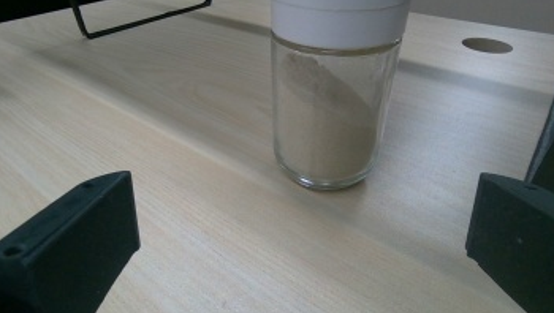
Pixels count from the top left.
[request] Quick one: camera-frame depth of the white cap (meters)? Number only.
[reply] 0.115
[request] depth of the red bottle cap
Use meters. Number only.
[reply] not in view
